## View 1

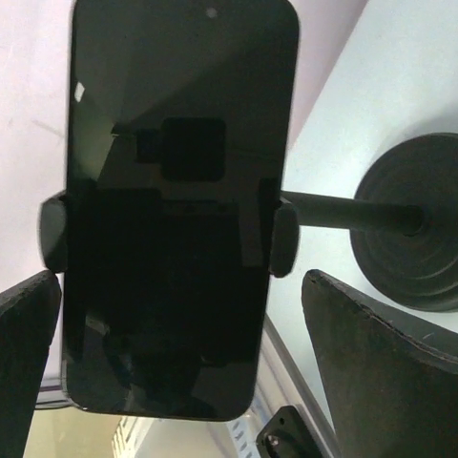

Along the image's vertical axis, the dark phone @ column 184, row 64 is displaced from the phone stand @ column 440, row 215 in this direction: up.
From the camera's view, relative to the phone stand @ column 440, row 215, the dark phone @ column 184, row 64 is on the left.
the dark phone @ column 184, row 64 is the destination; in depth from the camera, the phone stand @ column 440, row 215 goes closer
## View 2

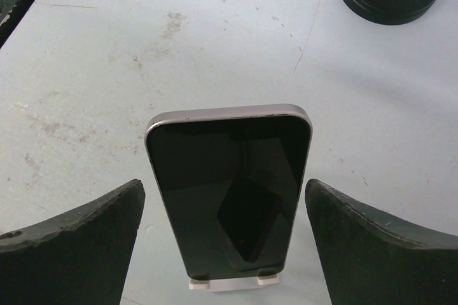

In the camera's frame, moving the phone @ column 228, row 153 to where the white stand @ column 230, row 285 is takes 0.4 cm to the right, 11.5 cm down and 11.9 cm forward.
